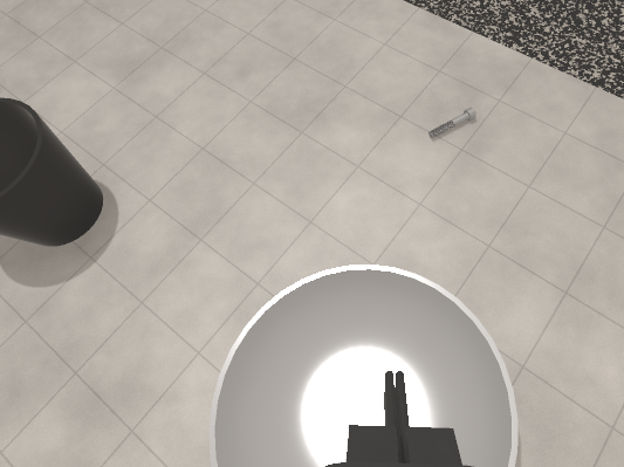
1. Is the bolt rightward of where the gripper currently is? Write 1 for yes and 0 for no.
1
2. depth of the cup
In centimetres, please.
approximately 25.9 cm
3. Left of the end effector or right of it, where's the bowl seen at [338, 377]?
left
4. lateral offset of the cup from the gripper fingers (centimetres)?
21.1 cm left
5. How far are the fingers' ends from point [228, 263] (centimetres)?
approximately 18.1 cm
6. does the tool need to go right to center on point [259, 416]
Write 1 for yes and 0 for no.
0
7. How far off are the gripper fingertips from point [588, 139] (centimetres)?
approximately 25.7 cm
